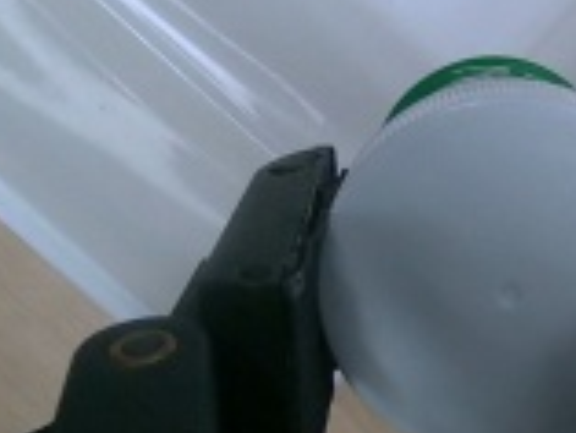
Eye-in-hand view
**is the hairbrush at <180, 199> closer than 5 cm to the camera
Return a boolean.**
not in this picture

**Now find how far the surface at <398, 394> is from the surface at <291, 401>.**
~1.5 cm

